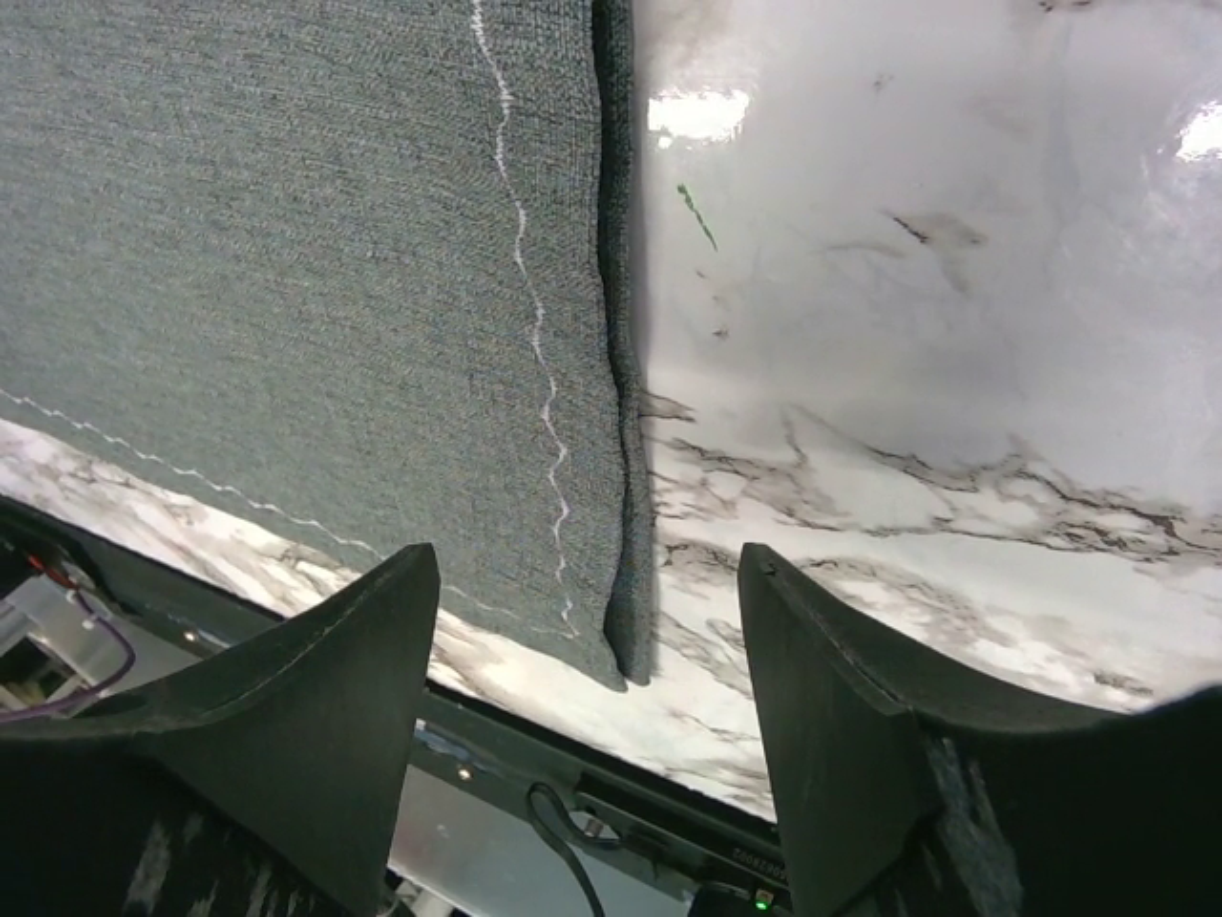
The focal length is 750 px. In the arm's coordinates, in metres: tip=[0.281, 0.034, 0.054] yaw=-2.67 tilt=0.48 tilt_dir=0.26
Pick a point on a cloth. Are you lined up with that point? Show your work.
Cloth: at (316, 237)
Where the gripper would land: (674, 429)
Gap right in the image ≈ -0.098 m
Gap up in the image ≈ 0.029 m
Image right, in the arm's axes = (cos(yaw), sin(yaw)) = (cos(-2.67), sin(-2.67)) = (-0.891, -0.454)
Image up, in the arm's axes = (-sin(yaw), cos(yaw)) = (0.454, -0.891)
Move = gap right × image right + gap up × image up = -0.098 × (-0.891, -0.454) + 0.029 × (0.454, -0.891) = (0.100, 0.019) m
Target = tip + move = (0.281, 0.034) + (0.100, 0.019) = (0.381, 0.053) m
Distance to move = √(0.100² + 0.019²) = 0.102 m
Lined up (within 0.02 m)? 0.102 ≥ 0.02, so no
